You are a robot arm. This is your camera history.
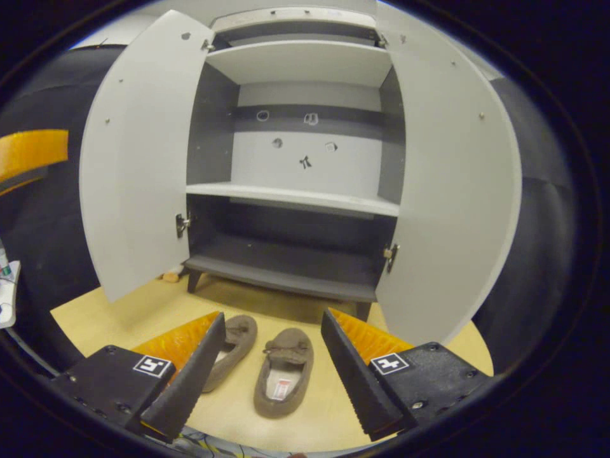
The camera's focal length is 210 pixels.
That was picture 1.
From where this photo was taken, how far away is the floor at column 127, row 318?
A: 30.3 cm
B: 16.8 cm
A
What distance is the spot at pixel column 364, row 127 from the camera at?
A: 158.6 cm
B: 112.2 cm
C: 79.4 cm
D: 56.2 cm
D
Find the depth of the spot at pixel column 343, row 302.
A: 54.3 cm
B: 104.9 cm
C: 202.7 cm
A
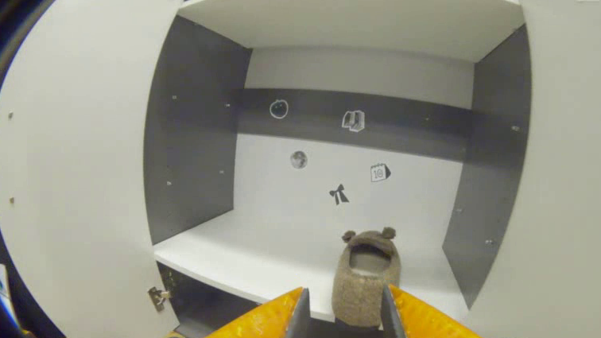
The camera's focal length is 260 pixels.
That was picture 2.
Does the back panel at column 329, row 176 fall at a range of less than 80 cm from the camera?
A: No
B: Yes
B
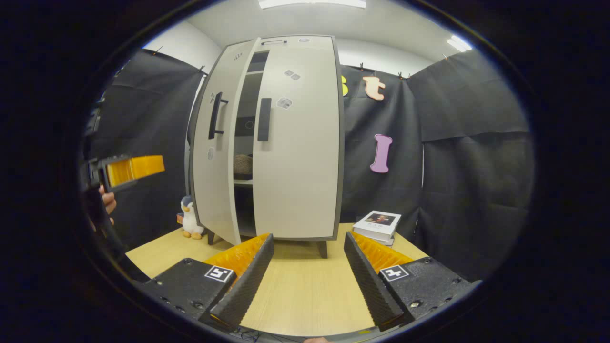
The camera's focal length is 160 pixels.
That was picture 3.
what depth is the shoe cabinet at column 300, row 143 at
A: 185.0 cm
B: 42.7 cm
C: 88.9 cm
B
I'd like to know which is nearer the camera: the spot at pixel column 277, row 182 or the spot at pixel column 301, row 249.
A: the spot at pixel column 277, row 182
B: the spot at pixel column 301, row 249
A
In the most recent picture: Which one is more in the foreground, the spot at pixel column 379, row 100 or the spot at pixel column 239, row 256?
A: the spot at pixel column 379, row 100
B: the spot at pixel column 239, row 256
B
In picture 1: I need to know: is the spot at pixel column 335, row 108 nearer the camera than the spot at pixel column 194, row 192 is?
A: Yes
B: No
B
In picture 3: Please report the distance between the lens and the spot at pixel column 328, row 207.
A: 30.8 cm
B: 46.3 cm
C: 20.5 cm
B
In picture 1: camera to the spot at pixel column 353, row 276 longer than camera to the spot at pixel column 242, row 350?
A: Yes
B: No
A
